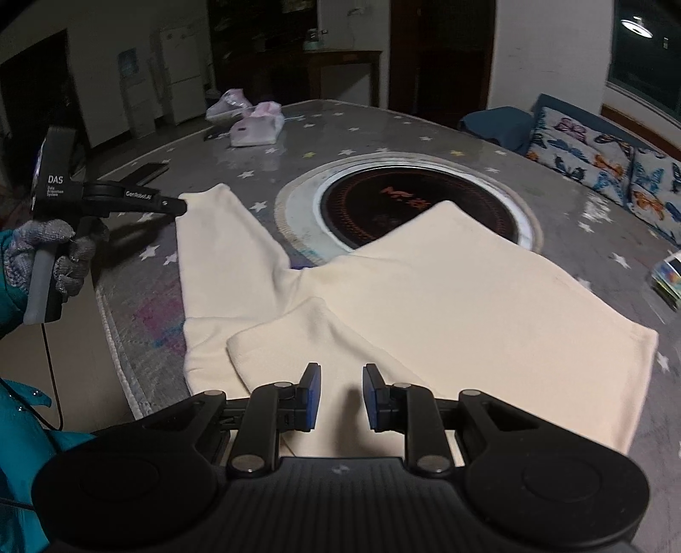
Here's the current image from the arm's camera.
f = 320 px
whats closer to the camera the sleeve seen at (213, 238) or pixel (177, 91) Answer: The sleeve seen at (213, 238).
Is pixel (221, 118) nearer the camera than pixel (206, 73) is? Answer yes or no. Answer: Yes.
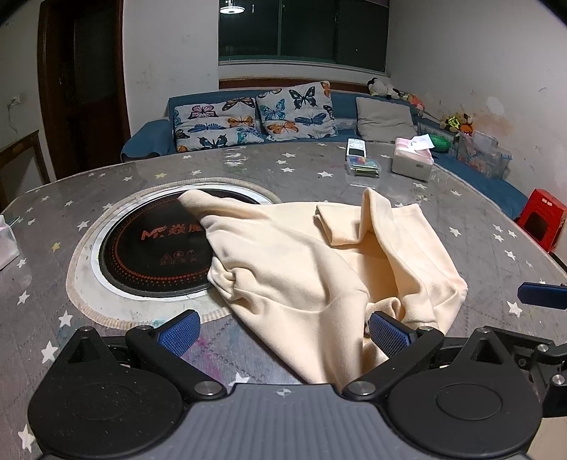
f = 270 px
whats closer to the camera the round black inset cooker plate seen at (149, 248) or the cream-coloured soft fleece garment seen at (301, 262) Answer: The cream-coloured soft fleece garment.
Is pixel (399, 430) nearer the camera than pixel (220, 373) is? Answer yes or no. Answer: Yes.
